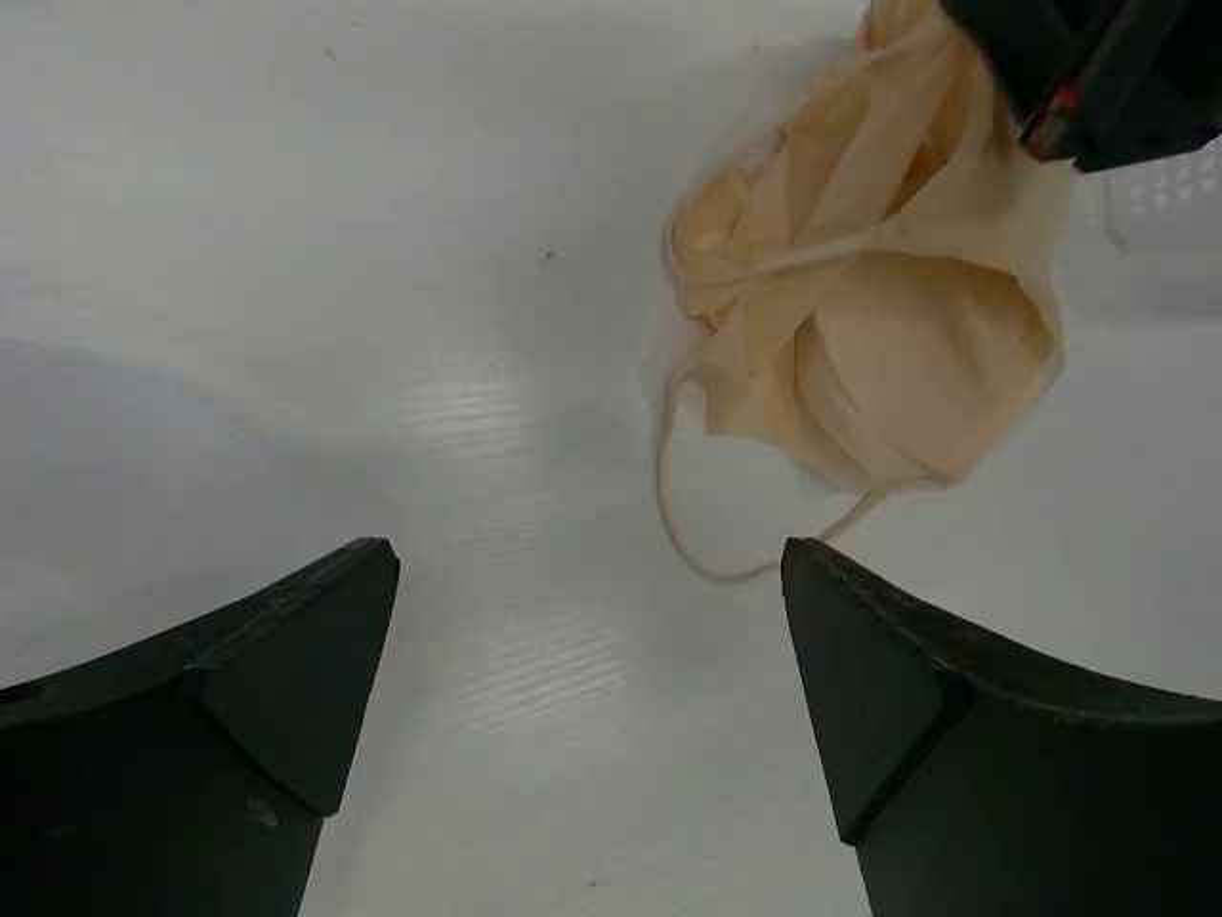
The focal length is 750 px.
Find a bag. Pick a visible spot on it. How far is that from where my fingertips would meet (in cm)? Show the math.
Where the fingertips would meet: at (587, 550), depth ≈ 14.9 cm
Bag: at (863, 266), depth ≈ 31.3 cm
Ahead = object depth − fingertip depth = 31.3 − 14.9 = 16.4 cm
Right of the fingertips ≈ 11.0 cm
Down from the fingertips ≈ -10.1 cm
Straight-line distance = √(ahead² + right² + down²) = √(16.4² + 11.0² + (-10.1)²) = 22.2 cm
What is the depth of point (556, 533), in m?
0.282
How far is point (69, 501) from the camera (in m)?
0.217
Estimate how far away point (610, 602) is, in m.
0.291
